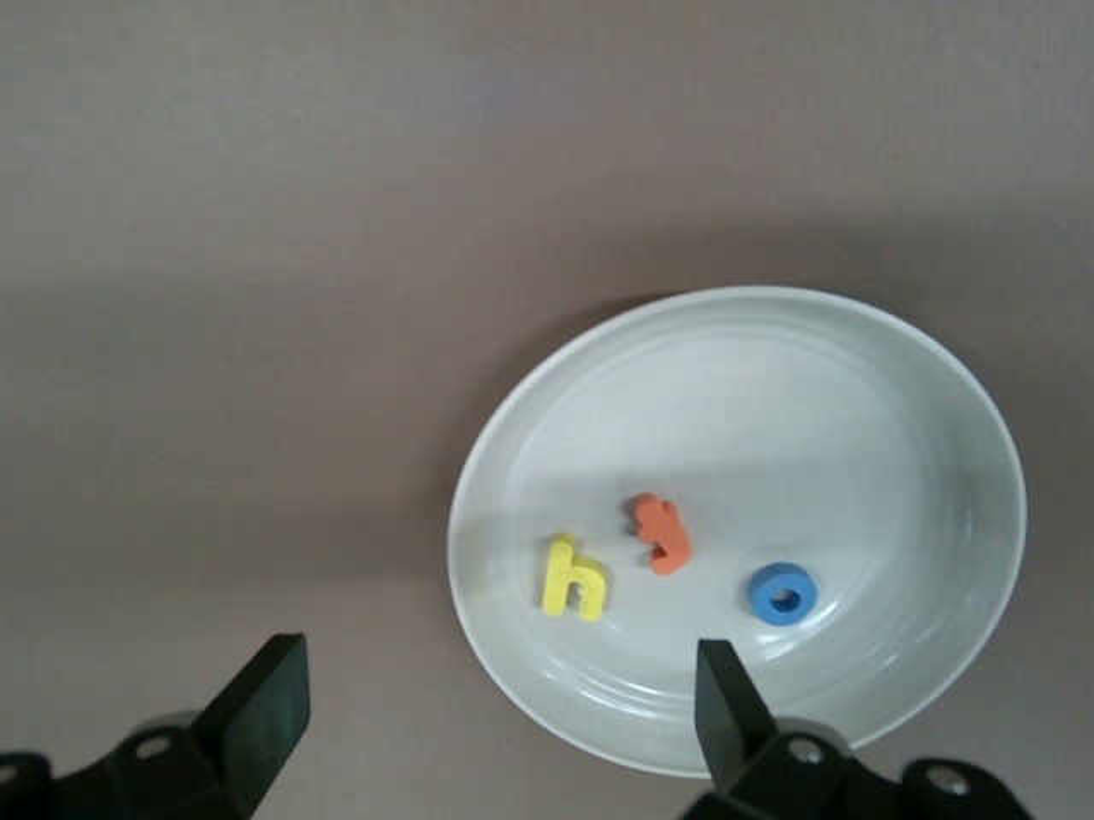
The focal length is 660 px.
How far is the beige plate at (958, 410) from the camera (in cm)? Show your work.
Real span ~ 19.6 cm
Edges: (450, 584), (1021, 471)
Apparent span = sqrt((1021 - 450)**2 + (584 - 471)**2) = 582 px
Depth = focal length * real span / apparent span = 660 * 19.6 / 582 = 22.2 cm
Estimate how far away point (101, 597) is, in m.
0.276
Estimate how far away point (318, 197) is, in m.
0.216
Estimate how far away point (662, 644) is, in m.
0.268
